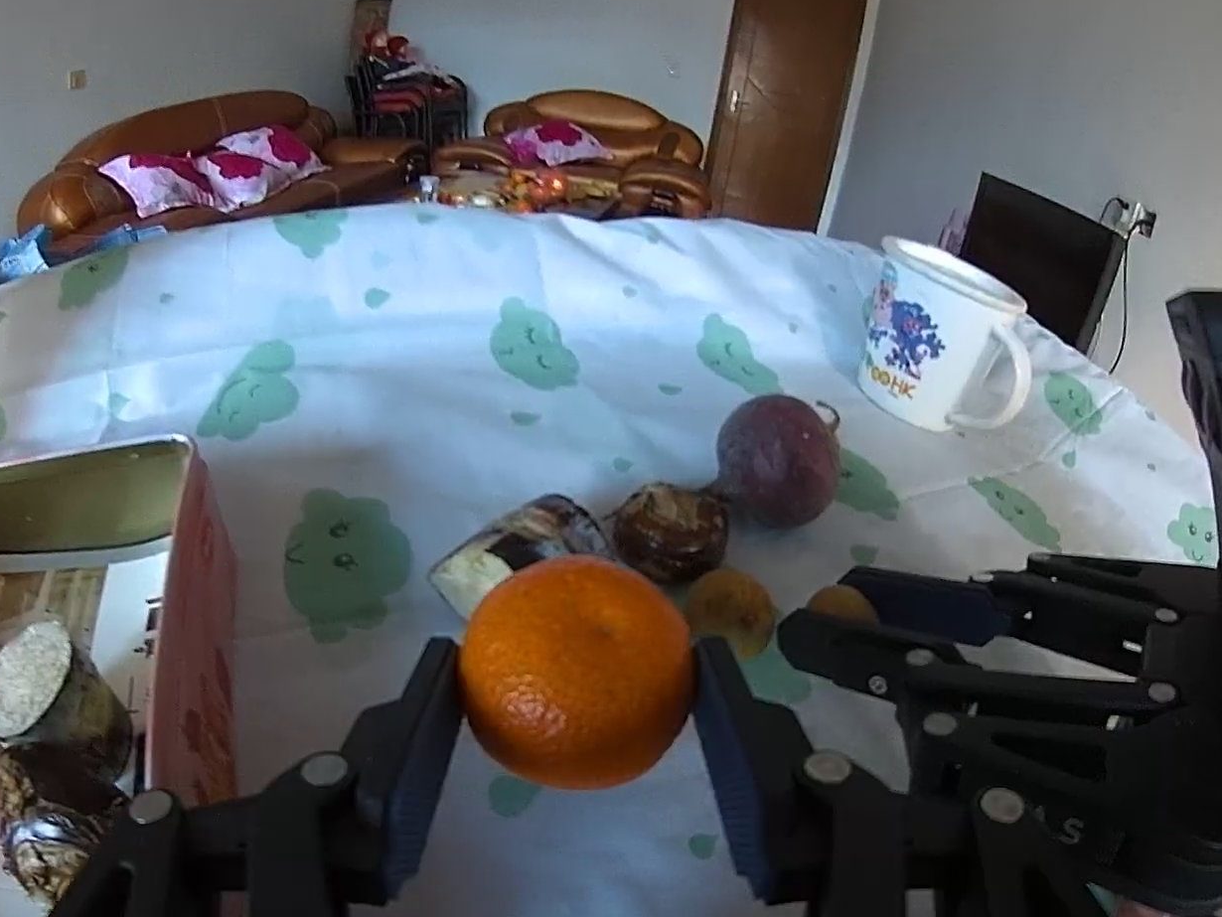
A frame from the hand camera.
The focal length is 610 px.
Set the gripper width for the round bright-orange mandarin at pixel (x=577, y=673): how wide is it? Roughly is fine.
I'd say 4 centimetres.
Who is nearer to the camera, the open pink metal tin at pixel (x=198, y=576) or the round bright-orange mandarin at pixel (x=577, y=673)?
The round bright-orange mandarin, it seems.
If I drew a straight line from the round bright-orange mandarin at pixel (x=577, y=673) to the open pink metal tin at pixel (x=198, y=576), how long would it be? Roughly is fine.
Best guess: 11 centimetres.
